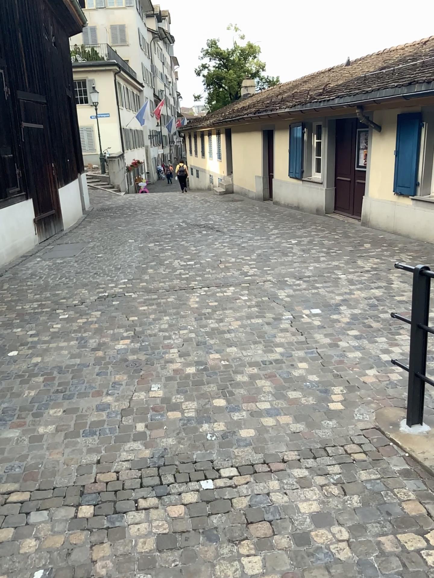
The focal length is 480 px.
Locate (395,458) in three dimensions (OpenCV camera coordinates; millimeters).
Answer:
(971, 952, 2607)

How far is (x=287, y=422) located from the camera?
119 inches

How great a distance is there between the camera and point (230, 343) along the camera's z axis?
423 centimetres

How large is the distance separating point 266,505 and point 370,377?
1594mm

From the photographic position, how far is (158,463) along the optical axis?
2.63 meters

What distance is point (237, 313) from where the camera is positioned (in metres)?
4.91

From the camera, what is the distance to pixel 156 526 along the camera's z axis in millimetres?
2170

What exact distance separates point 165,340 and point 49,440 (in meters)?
1.60

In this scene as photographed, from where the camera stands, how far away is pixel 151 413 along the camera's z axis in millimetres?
3152

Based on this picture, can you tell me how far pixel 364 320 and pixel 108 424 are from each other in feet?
8.66

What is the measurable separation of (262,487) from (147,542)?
2.06 ft

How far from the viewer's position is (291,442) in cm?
280

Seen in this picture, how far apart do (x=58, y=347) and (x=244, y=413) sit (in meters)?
1.94

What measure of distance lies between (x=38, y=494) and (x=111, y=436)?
1.89ft

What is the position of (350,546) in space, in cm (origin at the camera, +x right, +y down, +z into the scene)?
(56, 110, 200)

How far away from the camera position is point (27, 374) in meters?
3.75

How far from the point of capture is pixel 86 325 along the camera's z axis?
476 centimetres

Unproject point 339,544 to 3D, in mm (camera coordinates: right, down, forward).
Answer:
(515, 1095, 2016)
